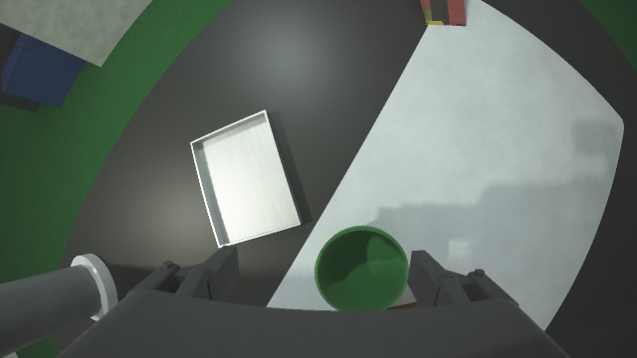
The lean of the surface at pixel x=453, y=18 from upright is 64 deg.
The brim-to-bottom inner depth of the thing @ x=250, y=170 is 0.9 centimetres.
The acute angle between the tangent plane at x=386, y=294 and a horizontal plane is 83 deg.
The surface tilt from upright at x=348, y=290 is 18 deg.
